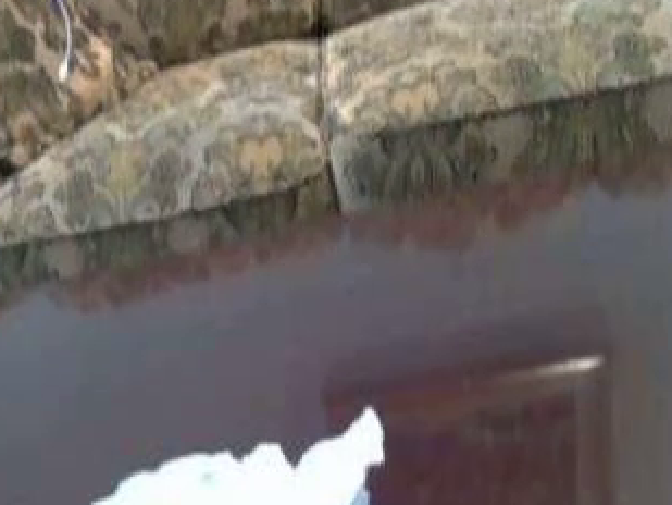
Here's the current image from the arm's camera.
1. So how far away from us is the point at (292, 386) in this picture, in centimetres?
Relative to the camera, the point at (292, 386) sits at a depth of 34.4 cm.
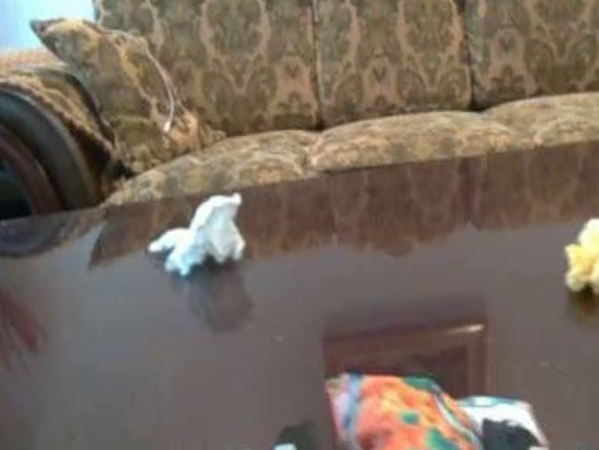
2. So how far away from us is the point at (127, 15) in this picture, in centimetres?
Relative to the camera, the point at (127, 15) sits at a depth of 179.0 cm.
